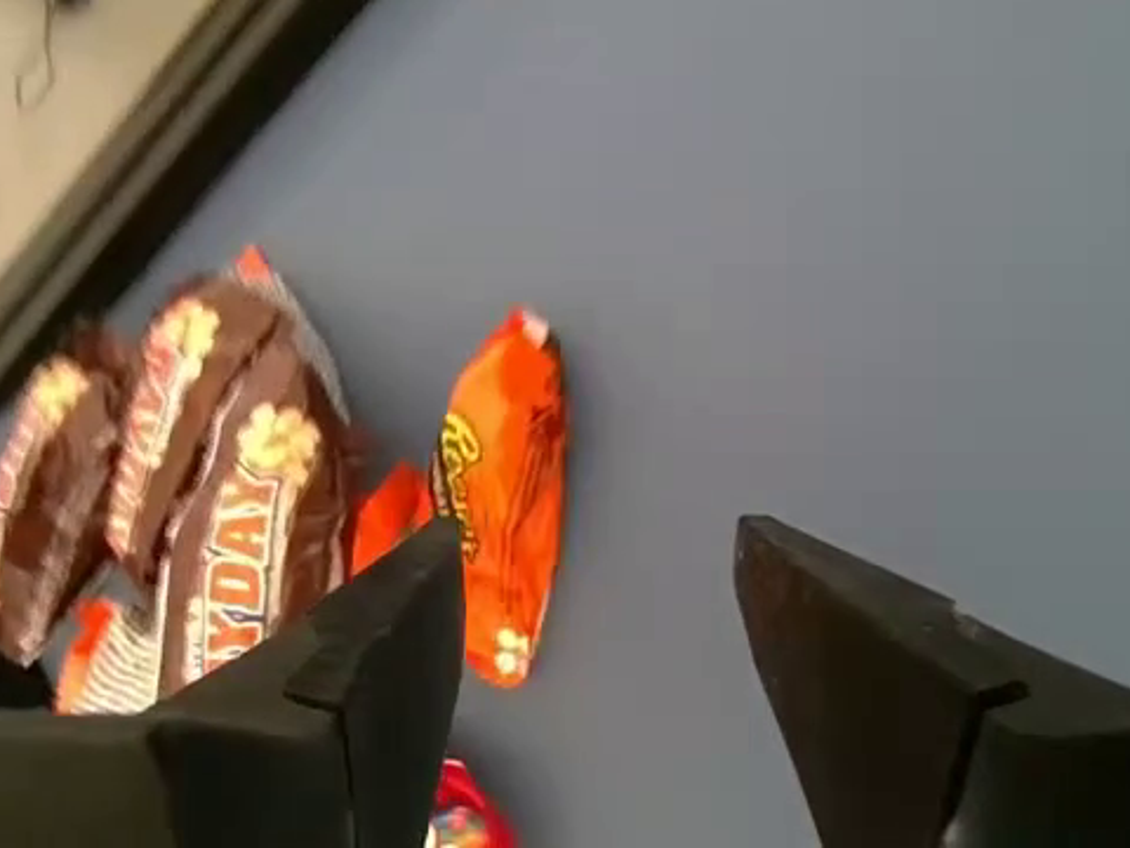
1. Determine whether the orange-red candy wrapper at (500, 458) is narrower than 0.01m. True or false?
false
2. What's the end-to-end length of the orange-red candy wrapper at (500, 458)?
0.079m
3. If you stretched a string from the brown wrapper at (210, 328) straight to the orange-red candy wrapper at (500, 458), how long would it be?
0.079m
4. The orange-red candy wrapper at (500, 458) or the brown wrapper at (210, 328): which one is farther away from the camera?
the brown wrapper
